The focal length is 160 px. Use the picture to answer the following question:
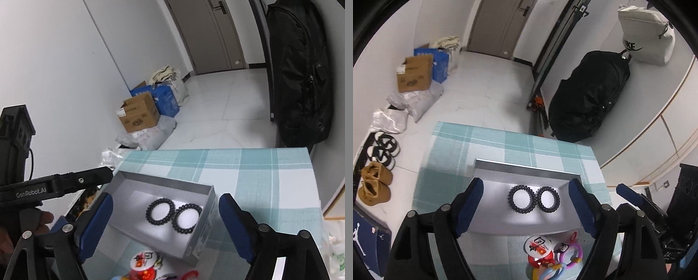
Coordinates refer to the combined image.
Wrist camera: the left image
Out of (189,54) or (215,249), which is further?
(189,54)

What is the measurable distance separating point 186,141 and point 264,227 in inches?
41.64

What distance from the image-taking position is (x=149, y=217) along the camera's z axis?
0.239 meters

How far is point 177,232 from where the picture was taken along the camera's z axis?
204 mm

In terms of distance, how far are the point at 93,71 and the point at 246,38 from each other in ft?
6.523

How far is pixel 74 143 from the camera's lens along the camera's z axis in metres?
0.921

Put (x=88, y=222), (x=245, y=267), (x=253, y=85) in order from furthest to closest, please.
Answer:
(x=253, y=85)
(x=245, y=267)
(x=88, y=222)

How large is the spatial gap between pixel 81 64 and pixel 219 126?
1.121 m

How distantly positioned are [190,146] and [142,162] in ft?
2.319

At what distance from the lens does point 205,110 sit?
1394 millimetres

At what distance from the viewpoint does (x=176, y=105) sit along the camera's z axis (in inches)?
58.88

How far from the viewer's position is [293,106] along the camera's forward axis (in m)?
0.314

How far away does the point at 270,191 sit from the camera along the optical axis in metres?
0.201

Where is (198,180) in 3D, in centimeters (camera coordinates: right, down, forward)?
(4.8, 7.3, 27.9)

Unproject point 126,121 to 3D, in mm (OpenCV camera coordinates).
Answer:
(-354, -146, 1180)

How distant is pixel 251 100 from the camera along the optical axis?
1270 mm

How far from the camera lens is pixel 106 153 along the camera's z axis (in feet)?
3.509

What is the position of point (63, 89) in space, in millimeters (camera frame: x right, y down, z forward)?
(-715, -352, 833)

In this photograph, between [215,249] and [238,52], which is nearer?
[215,249]

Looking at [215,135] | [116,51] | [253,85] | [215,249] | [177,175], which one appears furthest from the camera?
[253,85]

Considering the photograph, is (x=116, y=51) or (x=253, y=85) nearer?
(x=116, y=51)

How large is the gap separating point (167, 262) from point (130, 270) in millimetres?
61

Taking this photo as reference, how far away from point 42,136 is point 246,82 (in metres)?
1.978
